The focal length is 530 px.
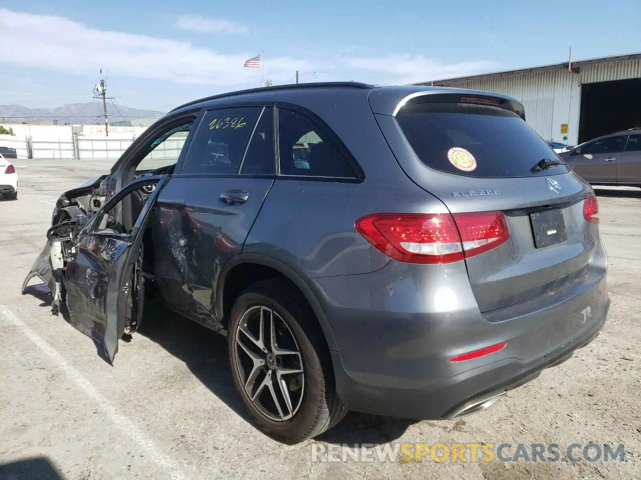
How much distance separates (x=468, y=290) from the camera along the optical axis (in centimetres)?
219

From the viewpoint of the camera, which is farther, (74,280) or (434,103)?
(74,280)

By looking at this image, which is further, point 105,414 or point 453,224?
point 105,414

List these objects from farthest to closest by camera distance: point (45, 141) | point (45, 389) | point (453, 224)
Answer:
point (45, 141) → point (45, 389) → point (453, 224)

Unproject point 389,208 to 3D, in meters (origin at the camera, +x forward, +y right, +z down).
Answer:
(2.23, 0.29, -0.13)

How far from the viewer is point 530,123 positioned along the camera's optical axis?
83.8 ft

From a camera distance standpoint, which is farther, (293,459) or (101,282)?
(101,282)

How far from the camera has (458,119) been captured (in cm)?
269

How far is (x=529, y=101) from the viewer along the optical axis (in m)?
26.3

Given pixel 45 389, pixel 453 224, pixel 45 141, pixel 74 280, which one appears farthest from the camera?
pixel 45 141

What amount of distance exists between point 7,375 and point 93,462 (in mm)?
1415

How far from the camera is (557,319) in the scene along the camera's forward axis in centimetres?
248

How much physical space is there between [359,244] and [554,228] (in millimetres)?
1032

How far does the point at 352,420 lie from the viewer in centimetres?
301

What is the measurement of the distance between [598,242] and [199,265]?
7.70 ft

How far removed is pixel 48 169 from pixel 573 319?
102ft

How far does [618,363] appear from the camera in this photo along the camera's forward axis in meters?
3.63

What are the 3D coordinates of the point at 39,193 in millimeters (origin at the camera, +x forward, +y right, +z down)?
(15805, -8409, -1398)

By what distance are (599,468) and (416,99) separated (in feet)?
6.55

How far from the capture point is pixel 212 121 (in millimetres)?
3549

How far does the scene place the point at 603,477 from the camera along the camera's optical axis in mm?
2469

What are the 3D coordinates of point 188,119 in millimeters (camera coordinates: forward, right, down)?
(3885, -975, -890)

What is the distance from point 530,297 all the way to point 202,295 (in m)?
1.90
